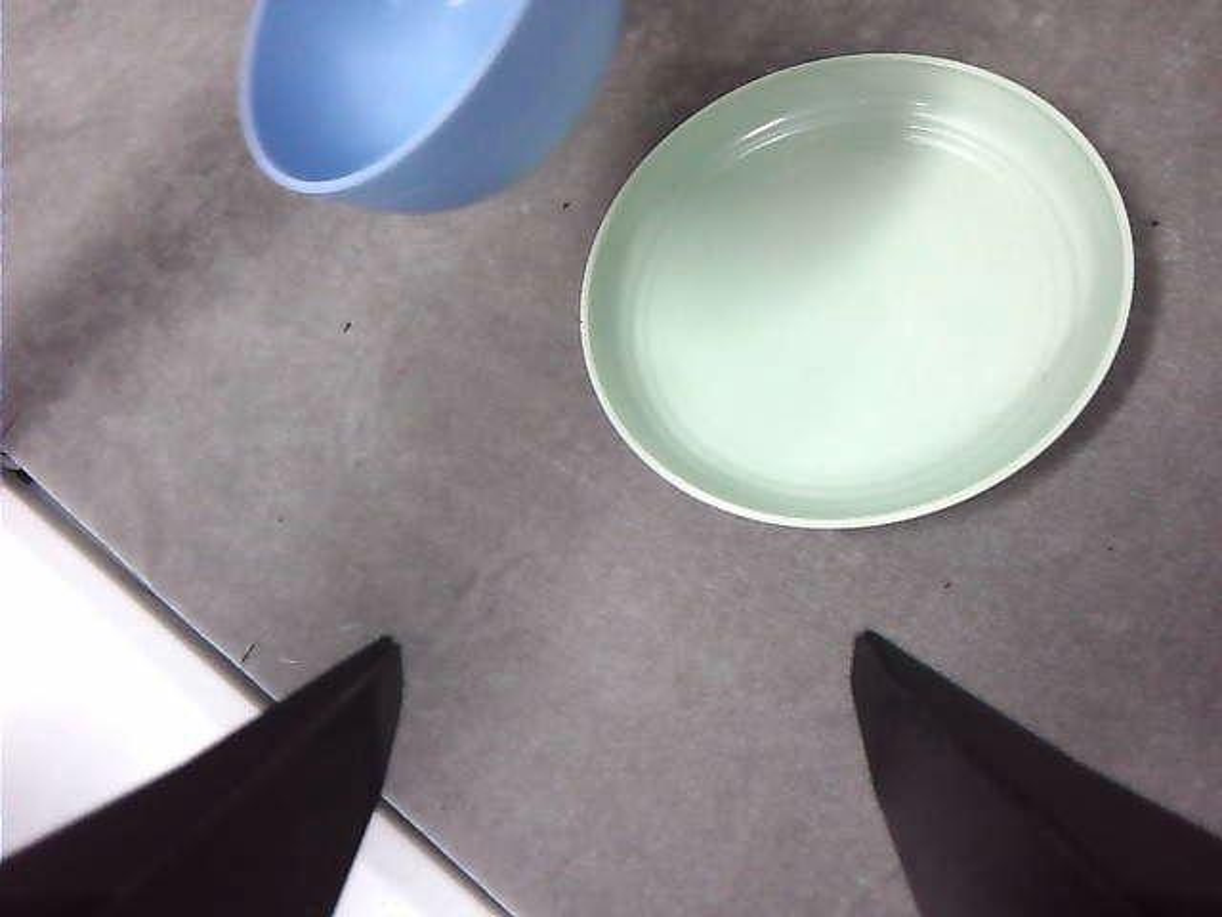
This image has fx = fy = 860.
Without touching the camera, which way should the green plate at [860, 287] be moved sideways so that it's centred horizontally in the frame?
Left
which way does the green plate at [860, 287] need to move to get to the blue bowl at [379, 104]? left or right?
Left
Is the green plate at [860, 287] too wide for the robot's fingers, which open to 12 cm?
Yes
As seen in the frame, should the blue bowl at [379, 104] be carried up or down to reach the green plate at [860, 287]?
Down
